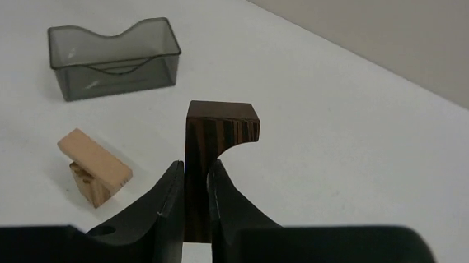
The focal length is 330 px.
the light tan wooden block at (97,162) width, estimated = 26 mm
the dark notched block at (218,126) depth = 131 mm
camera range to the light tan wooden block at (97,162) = 301 mm
